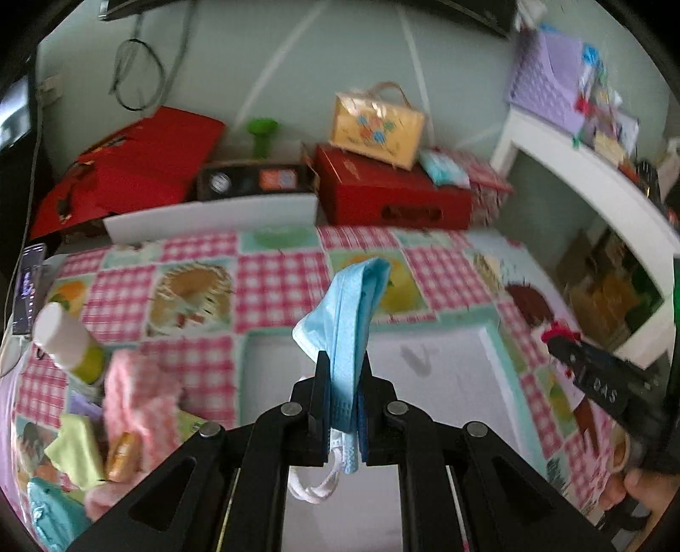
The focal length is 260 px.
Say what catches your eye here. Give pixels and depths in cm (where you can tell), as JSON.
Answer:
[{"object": "shallow white tray", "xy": [451, 382], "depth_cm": 25.8}, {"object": "light blue face mask", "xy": [355, 310], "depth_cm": 9.6}, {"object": "white-capped bottle", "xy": [68, 340]}]

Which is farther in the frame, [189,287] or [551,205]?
[551,205]

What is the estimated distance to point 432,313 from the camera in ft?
1.061

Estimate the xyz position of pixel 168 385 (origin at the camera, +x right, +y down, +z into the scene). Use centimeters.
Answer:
(-16.4, 8.9, 20.0)

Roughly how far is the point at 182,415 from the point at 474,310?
37.3 cm

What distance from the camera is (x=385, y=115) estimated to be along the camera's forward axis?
1.476 ft

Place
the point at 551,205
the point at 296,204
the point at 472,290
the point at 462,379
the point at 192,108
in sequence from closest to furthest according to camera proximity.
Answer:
the point at 462,379
the point at 472,290
the point at 296,204
the point at 192,108
the point at 551,205

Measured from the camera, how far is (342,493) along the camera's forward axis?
174 millimetres

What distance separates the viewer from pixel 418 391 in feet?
0.818

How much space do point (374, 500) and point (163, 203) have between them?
19.32 inches

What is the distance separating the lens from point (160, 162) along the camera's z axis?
32.2 cm

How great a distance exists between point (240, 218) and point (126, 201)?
22.2cm

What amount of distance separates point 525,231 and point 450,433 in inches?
49.70

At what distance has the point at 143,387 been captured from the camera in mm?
169

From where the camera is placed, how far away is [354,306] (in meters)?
0.096

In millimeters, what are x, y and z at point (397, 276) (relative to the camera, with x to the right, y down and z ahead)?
(81, -22, 356)

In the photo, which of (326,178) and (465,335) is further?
(326,178)

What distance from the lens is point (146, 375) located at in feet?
0.583
